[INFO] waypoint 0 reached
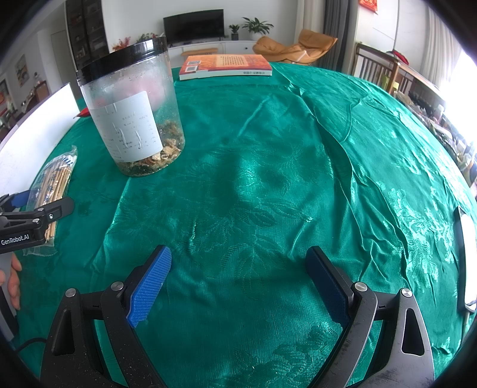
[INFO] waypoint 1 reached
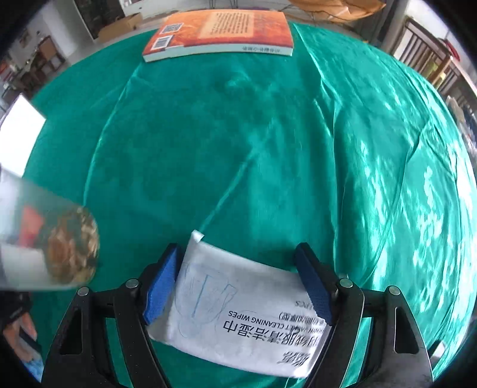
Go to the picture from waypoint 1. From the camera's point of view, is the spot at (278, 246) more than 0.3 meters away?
No.

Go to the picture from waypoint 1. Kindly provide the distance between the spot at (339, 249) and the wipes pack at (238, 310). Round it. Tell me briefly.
My estimate is 0.09 meters.

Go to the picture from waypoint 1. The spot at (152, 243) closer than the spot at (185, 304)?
No.

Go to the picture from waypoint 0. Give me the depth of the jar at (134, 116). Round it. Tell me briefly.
Looks like 0.12 meters.

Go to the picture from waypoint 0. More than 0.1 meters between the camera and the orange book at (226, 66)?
Yes.

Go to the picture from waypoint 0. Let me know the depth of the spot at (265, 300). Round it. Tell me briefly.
It's about 0.10 meters away.

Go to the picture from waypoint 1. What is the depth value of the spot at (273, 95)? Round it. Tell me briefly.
Estimated at 0.15 meters.

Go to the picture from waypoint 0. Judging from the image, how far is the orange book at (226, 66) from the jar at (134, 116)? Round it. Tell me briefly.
~0.32 meters

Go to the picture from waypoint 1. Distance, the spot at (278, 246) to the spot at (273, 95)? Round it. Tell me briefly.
About 0.13 meters.

